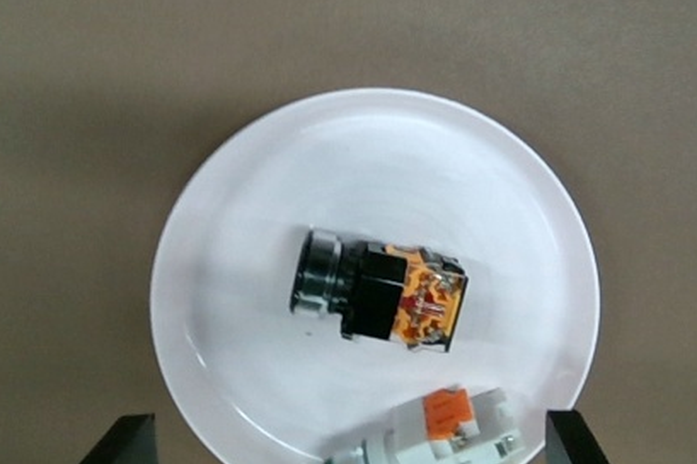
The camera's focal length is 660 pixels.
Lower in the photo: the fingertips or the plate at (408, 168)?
The fingertips are lower in the photo.
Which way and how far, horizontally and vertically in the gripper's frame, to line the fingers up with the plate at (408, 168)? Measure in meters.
Shift 0.018 m right and 0.053 m up.
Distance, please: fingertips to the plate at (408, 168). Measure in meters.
The fingertips are 0.134 m from the plate.
